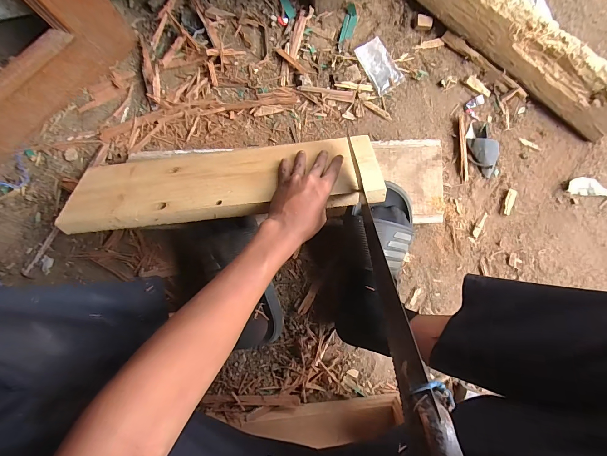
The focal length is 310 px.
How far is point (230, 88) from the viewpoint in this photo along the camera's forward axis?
0.610 meters

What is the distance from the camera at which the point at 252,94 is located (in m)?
0.605

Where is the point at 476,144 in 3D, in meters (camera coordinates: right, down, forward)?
(0.314, -0.152, 0.568)

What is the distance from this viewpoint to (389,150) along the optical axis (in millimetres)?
519

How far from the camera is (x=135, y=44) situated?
24.49 inches

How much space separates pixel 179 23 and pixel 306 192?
483mm

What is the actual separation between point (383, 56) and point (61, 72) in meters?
0.588

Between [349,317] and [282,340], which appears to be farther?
[282,340]

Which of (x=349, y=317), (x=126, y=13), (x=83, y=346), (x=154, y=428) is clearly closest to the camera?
(x=154, y=428)

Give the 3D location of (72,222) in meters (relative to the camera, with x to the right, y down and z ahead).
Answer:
(-0.339, -0.008, 0.459)

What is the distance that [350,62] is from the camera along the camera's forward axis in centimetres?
59.1

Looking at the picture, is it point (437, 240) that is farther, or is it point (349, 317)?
point (437, 240)

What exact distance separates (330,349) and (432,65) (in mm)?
560

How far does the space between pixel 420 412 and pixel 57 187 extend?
0.702 metres

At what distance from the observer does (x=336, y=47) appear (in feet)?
1.996

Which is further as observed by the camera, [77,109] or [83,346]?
[77,109]

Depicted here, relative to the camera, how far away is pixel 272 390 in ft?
1.792

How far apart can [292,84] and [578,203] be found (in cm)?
56.2

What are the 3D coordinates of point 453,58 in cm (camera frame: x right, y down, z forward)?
(28.3, -31.9, 59.0)

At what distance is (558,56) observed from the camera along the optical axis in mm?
532

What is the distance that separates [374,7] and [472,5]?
173 mm

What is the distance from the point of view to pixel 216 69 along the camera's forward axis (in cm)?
60.5

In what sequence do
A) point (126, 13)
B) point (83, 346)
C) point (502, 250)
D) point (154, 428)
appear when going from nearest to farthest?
point (154, 428)
point (83, 346)
point (502, 250)
point (126, 13)
